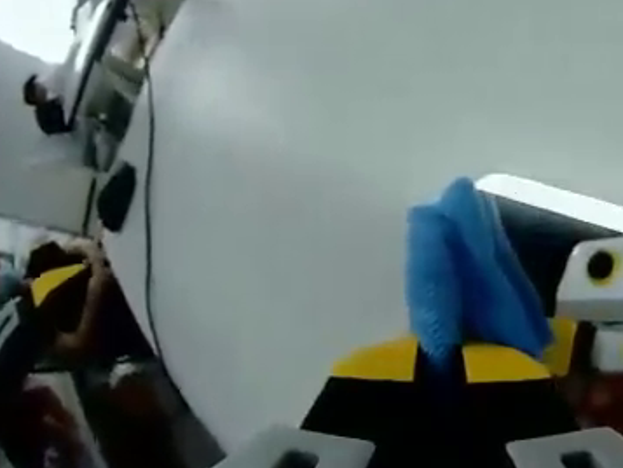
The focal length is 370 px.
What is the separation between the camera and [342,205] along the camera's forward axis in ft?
0.621

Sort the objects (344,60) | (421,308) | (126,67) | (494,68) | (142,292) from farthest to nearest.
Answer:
(126,67)
(142,292)
(344,60)
(494,68)
(421,308)

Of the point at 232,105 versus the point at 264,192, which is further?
the point at 232,105

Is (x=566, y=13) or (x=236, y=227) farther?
(x=236, y=227)

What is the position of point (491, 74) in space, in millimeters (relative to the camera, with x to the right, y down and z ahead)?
(78, -71, 138)

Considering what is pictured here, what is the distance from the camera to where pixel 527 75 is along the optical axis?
0.413 feet

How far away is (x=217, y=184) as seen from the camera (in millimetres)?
280

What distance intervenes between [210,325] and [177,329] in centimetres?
6.3

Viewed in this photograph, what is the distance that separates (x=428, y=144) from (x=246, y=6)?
0.267m

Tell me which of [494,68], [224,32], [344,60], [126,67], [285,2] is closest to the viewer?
[494,68]

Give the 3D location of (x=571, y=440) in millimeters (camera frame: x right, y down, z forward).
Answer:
(46, 45, 52)

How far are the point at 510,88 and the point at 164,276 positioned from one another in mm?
324

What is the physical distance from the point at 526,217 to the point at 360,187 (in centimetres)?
8.6

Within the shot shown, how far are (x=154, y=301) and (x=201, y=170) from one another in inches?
5.85

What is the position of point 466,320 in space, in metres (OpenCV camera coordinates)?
(0.046, 0.028, 0.106)

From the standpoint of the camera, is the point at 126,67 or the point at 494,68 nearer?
the point at 494,68

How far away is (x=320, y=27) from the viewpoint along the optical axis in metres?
0.225

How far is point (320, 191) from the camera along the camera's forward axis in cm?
20.2

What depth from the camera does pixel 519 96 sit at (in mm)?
128

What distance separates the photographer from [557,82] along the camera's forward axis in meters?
0.117

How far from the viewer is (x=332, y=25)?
21.6cm

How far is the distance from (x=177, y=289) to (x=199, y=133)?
13.8 centimetres

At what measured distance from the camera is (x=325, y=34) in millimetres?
219
